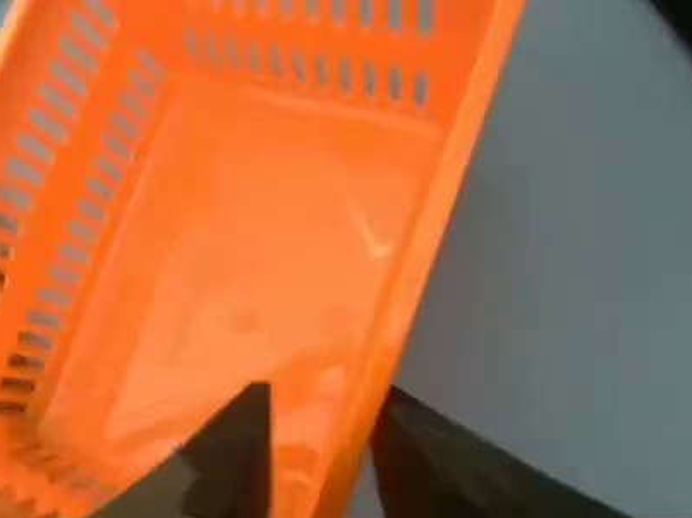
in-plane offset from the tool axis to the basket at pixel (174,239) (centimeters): left by 3.7, up by 2.2
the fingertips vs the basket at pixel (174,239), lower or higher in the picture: lower
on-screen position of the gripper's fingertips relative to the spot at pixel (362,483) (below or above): above
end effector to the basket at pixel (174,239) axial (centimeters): 5.7
